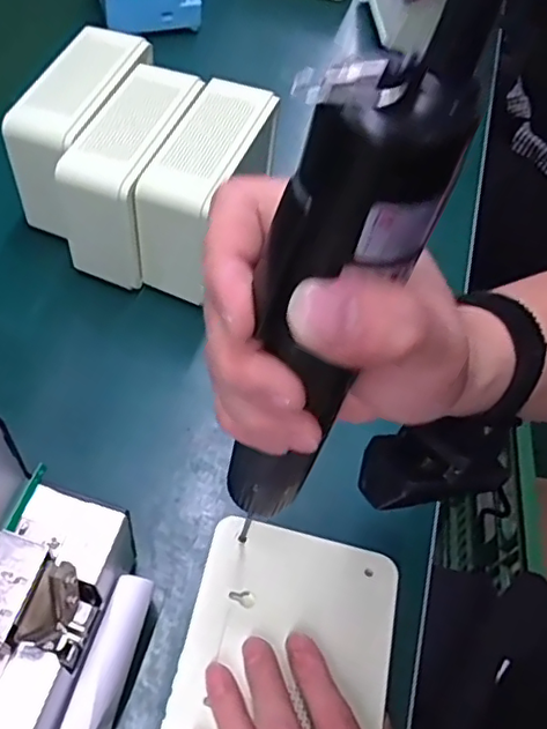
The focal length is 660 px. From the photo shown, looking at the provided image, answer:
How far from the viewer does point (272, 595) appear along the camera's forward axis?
34.1 cm

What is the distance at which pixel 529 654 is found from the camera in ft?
1.45

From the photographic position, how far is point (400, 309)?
17.4 cm

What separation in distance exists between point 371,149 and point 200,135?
0.34 meters

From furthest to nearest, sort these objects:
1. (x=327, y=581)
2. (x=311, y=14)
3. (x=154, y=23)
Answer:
1. (x=311, y=14)
2. (x=154, y=23)
3. (x=327, y=581)

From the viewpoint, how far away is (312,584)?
0.35 metres

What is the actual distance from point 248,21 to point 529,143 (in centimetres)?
38.0

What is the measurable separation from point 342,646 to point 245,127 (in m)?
0.36

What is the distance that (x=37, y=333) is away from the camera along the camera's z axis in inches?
18.53

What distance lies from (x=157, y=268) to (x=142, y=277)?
0.064 ft

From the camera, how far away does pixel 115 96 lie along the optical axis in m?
0.48

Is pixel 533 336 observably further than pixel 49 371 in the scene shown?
No

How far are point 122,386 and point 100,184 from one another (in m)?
0.14

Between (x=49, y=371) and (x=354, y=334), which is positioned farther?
(x=49, y=371)

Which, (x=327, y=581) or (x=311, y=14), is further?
(x=311, y=14)

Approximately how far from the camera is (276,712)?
287 millimetres

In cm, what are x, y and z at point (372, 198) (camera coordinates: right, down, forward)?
(2.3, -3.9, 16.0)

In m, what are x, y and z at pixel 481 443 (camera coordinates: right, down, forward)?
(0.089, 0.035, 0.292)

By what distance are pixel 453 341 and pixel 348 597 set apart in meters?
0.20

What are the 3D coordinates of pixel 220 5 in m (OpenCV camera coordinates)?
(-0.061, -0.385, 0.724)

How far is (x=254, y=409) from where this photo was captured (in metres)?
0.22

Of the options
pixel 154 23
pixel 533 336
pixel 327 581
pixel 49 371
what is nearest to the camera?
pixel 533 336

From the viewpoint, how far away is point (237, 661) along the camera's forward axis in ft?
1.04
